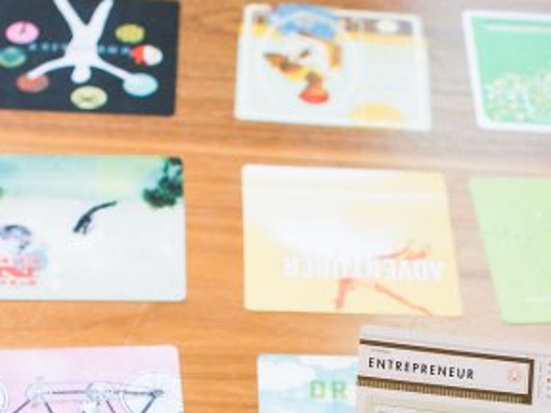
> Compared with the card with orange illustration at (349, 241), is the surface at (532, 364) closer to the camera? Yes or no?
Yes.
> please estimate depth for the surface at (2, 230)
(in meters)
Approx. 0.921 m.
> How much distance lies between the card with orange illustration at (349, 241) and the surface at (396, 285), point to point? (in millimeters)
Approx. 34 mm.
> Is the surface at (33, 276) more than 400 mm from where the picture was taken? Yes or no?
Yes.
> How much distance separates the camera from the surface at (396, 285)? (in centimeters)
Approx. 92.2 cm.
